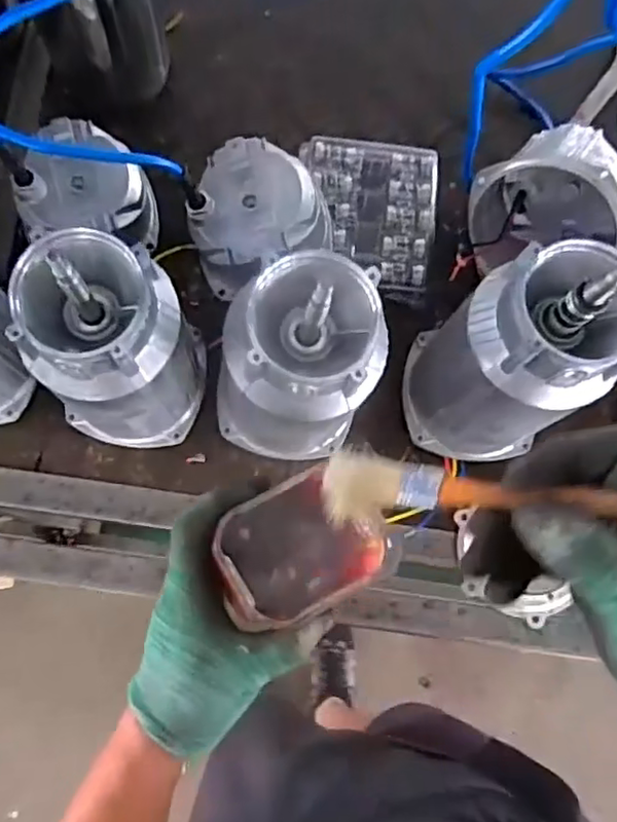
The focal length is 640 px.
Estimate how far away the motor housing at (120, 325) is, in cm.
51.5
